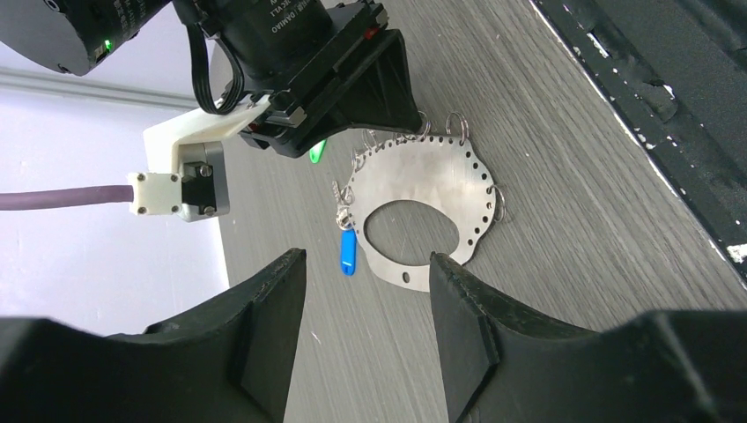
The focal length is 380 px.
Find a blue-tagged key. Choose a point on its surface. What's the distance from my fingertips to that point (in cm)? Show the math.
Where the fingertips would meet: pixel (367, 259), depth ~ 14.9 cm
Blue-tagged key: pixel (349, 248), depth ~ 37.3 cm
Forward = object depth - fingertip depth = 37.3 - 14.9 = 22.4 cm
Right of the fingertips ~ -2.1 cm
Down from the fingertips ~ 1.6 cm
Total distance = sqrt(forward**2 + right**2 + down**2) = sqrt(22.4**2 + (-2.1)**2 + 1.6**2) = 22.6 cm
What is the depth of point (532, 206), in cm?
21.4
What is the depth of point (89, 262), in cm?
68.8
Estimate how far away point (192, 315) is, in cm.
8.5
